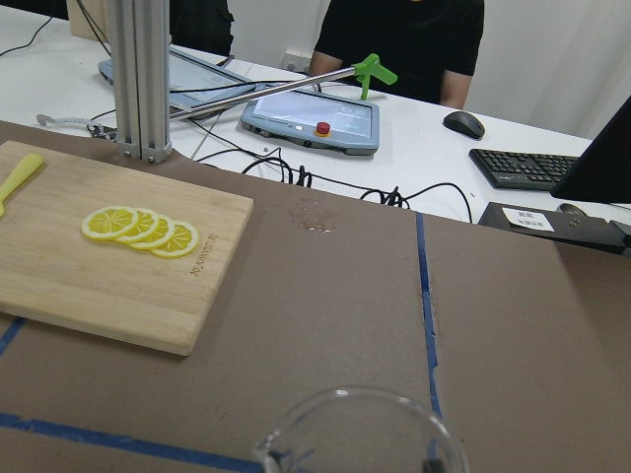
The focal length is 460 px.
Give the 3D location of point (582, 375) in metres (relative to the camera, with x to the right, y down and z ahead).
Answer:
(0.289, 0.154, 0.495)

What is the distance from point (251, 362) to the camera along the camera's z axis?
0.43m

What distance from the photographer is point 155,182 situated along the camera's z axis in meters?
0.58

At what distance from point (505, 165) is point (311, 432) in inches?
33.68

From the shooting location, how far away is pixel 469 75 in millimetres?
1380

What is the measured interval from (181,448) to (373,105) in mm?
915

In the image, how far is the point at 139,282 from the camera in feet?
1.49

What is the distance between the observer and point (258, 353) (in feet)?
1.44

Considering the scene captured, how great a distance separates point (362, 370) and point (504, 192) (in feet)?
2.20

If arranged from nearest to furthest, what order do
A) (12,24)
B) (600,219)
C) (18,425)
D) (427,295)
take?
(18,425), (427,295), (600,219), (12,24)

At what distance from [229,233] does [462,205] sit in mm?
541

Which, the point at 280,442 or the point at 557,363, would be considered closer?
the point at 280,442

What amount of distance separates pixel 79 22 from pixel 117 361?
1068 mm

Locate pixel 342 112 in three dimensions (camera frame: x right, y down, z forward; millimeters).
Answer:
(59, -281, 1046)

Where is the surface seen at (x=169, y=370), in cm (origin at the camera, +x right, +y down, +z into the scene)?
(-13.2, 12.1, 40.9)

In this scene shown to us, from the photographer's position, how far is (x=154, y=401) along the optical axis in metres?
0.39

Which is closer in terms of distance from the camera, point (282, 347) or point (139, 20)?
point (282, 347)

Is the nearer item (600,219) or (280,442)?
(280,442)

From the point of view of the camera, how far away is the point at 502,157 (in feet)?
3.46

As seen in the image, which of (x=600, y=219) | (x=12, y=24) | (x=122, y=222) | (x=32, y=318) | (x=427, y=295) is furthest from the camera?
(x=12, y=24)

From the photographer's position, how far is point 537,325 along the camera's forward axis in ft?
1.77

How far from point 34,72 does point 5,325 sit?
2.605 ft

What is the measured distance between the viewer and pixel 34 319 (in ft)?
1.38
